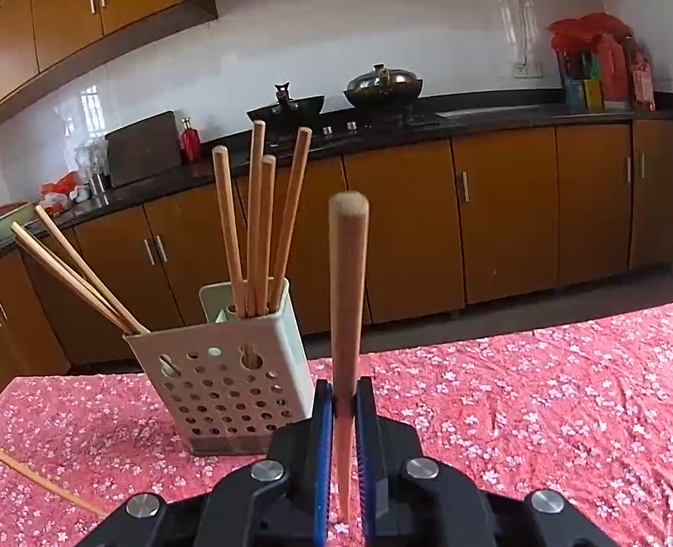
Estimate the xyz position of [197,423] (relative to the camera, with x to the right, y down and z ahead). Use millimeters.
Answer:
(-126, 134, 331)

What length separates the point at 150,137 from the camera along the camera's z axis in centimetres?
179.8

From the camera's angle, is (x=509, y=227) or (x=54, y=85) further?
(x=54, y=85)

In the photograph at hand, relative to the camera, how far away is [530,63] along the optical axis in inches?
66.07

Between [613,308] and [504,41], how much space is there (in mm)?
1363

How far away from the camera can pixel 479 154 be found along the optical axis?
1.33m

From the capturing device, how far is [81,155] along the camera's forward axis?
1762 mm

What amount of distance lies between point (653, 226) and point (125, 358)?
254.1 cm

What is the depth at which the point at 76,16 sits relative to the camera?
1.26 metres

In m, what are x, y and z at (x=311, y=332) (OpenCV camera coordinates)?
(-0.102, 0.238, 1.629)

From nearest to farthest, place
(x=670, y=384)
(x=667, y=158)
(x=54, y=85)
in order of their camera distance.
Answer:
(x=670, y=384)
(x=667, y=158)
(x=54, y=85)

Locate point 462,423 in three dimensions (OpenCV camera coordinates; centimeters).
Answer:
(11.2, 13.3, 33.0)

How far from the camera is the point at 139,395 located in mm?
448

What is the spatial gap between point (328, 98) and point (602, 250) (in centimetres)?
141.9

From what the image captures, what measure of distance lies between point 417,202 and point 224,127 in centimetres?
105.5

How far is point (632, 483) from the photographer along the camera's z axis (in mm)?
217

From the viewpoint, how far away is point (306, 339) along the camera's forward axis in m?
1.67

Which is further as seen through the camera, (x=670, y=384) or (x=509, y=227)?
(x=509, y=227)

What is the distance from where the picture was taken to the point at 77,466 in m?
0.34

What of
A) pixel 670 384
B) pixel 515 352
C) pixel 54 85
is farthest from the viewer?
pixel 54 85

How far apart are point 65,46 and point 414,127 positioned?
5.256 ft

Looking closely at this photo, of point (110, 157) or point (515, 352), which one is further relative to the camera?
point (110, 157)

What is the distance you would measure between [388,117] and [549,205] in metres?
0.72
